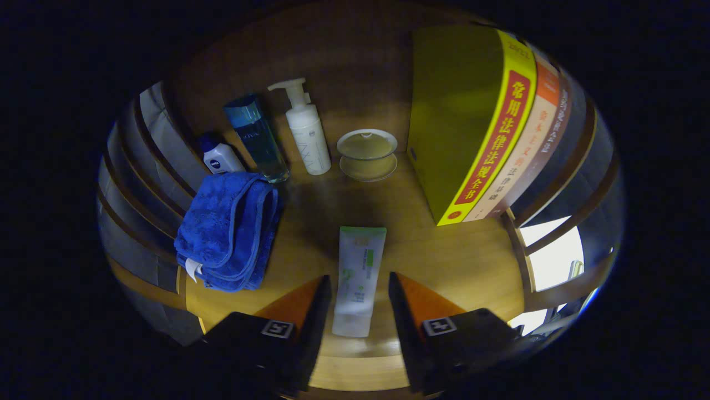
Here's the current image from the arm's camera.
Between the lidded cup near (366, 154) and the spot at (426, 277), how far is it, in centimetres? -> 22.2 cm
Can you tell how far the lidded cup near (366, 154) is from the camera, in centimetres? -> 26.2 cm
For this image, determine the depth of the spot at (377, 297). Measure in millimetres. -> 215 mm
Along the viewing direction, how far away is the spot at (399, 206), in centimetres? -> 29.4 cm
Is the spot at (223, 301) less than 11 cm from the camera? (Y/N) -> N
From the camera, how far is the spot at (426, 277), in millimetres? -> 224 mm
